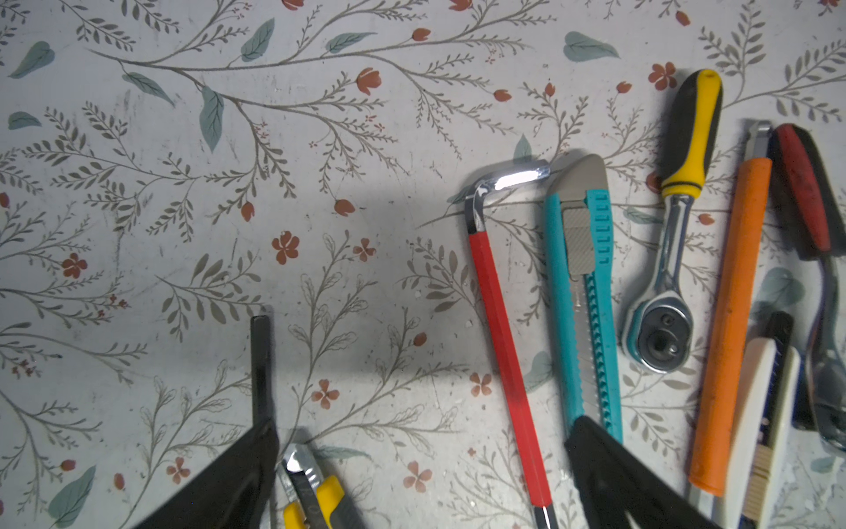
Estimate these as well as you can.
**Find the ratchet @ [673, 256] in the image. Is the red L-key @ [499, 320] to the right or left of it?**
left

**Hey, is the teal utility knife @ [587, 298] off to the left of your fingertips? True or false?**
False

**Would a 6 inches forward shift leave the gripper's fingertips beyond the teal utility knife @ [587, 298]? True or false?**
True

**Would the fingertips undershoot the red L-key @ [499, 320] if the gripper advanced 6 inches? True or false?**
False

